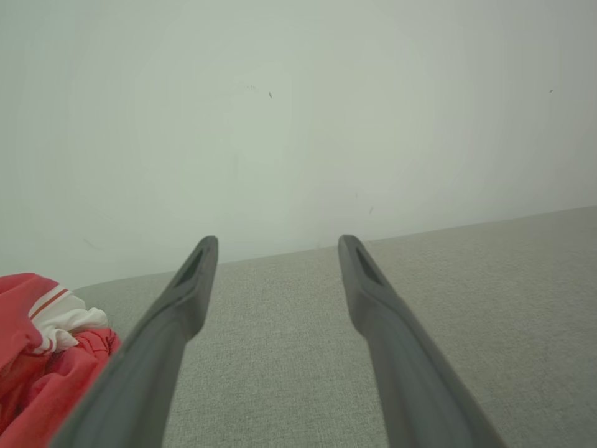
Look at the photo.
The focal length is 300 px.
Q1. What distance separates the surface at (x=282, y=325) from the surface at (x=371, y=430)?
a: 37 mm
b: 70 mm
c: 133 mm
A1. c: 133 mm

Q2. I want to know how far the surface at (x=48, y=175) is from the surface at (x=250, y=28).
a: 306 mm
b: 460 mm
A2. b: 460 mm

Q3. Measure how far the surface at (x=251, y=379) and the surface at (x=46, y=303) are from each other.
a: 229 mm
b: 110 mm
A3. a: 229 mm

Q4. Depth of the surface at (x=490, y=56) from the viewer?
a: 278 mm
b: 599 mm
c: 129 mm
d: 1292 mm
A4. b: 599 mm

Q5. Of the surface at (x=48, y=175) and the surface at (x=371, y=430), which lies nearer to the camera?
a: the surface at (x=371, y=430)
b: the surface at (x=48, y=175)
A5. a: the surface at (x=371, y=430)

